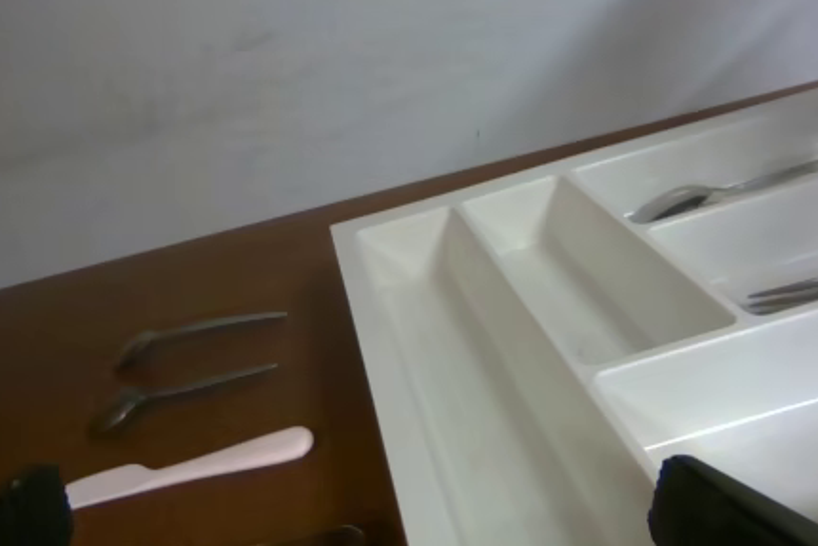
Taking leftward in the camera view as positive, is the sideways position of the pale plastic utensil at pixel (280, 446) minus that of the gripper negative or positive?
positive
If you were aiming the camera, would you swing it left or right to put the pale plastic utensil at pixel (280, 446) dead centre?
left
